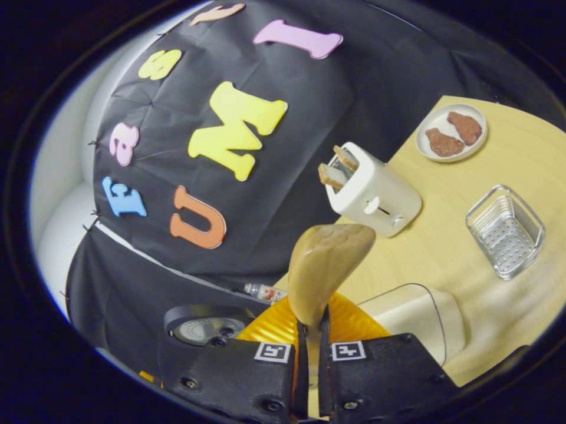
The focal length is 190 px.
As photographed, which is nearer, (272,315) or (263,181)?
(272,315)

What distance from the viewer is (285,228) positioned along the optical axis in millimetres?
789

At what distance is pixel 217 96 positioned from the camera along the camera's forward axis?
547mm

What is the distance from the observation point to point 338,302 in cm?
11.1

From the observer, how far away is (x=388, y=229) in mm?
348

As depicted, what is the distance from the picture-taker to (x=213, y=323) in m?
0.330

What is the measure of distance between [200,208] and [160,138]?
1.367 ft

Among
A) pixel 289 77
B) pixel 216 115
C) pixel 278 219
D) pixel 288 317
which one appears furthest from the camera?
pixel 278 219

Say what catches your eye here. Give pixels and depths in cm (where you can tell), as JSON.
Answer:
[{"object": "clear container", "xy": [418, 318]}, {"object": "cooker lid", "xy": [203, 327]}, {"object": "perforated metal chopstick holder", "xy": [506, 231]}, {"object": "white toaster", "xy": [371, 197], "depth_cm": 30.0}, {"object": "plate", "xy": [436, 118], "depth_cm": 30.5}, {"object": "wooden spoon", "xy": [327, 259], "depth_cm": 7.7}]

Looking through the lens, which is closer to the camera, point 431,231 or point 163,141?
point 431,231

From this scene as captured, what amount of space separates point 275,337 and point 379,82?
721 mm

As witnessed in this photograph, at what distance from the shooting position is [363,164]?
1.029ft

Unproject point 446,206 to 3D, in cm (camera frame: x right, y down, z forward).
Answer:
(30.6, -1.3, 25.7)

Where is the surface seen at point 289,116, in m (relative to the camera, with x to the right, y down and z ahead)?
(0.012, -0.358, 0.554)

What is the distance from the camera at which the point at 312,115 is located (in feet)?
1.757

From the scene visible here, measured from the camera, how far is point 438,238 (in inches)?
9.90

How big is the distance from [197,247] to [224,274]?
22.3 cm

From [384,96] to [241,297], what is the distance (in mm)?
1245
